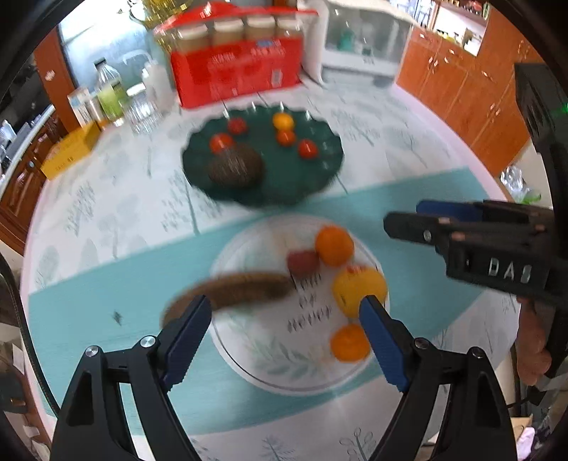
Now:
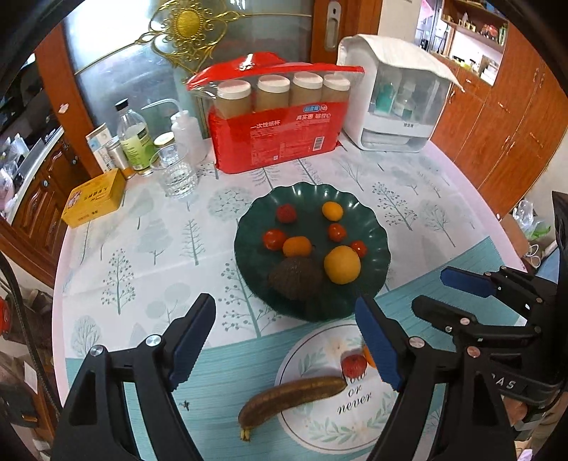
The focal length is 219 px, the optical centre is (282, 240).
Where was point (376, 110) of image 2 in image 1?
[333, 48]
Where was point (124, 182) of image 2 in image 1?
[99, 132]
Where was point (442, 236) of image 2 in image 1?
[411, 155]
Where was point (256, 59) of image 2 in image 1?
[215, 8]
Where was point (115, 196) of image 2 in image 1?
[89, 142]
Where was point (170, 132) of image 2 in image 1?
[141, 82]
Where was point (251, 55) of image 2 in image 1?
[210, 5]
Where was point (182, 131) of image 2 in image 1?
[151, 76]
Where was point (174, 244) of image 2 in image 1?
[133, 167]
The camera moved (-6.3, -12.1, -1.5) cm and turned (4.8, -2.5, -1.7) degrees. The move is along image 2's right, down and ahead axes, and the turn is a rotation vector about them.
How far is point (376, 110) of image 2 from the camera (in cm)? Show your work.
Same point in image 1: (333, 48)
Lens distortion: too large to triangulate
Depth by eye: about 39.4 cm
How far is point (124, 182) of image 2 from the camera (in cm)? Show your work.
Same point in image 1: (99, 132)
Lens distortion: too large to triangulate
Depth by eye: about 42.5 cm
